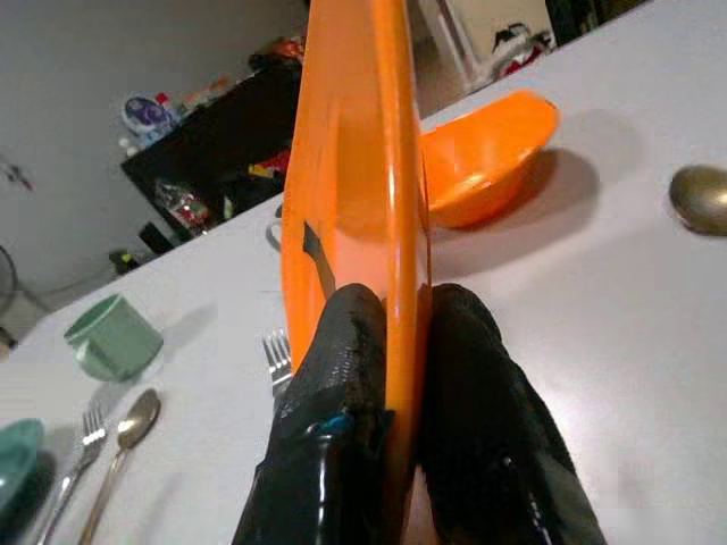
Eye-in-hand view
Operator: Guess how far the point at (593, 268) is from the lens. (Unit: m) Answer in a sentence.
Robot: From where the picture was taken, the point at (593, 268) is about 0.307 m away.
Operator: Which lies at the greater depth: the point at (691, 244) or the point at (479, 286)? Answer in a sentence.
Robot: In this photo, of the point at (691, 244) and the point at (479, 286), the more distant one is the point at (479, 286).
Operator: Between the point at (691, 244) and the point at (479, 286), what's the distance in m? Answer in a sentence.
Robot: The point at (691, 244) and the point at (479, 286) sit about 0.135 m from each other.
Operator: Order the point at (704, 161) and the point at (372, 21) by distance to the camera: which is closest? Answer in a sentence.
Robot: Looking at the point at (704, 161) and the point at (372, 21), what sits nearer the lens is the point at (372, 21).
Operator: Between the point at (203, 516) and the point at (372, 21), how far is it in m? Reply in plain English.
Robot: Straight-line distance, the point at (372, 21) to the point at (203, 516): 0.337 m.
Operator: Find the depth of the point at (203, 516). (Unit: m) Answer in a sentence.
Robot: The point at (203, 516) lies at roughly 0.314 m from the camera.
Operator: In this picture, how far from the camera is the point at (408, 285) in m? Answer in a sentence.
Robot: The point at (408, 285) appears at a camera distance of 0.063 m.
